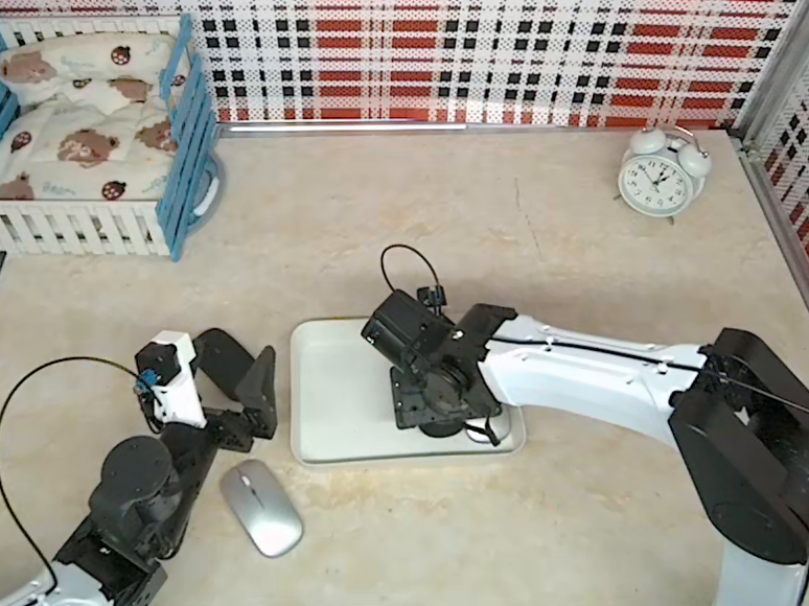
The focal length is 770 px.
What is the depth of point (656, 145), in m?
1.05
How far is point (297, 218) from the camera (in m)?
1.12
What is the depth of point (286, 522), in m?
0.86
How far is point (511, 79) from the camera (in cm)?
123.0
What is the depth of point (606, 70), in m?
1.20
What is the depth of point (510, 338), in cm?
63.3
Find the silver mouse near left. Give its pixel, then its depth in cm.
(273, 527), 86.4 cm
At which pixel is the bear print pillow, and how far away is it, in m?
(128, 67), 1.092 m
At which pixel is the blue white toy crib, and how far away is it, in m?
(195, 186), 1.141 m
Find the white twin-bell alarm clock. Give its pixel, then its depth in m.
(661, 176), 1.067 m
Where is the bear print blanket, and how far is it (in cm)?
(63, 148), 108.2 cm
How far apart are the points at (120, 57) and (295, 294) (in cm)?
41.9
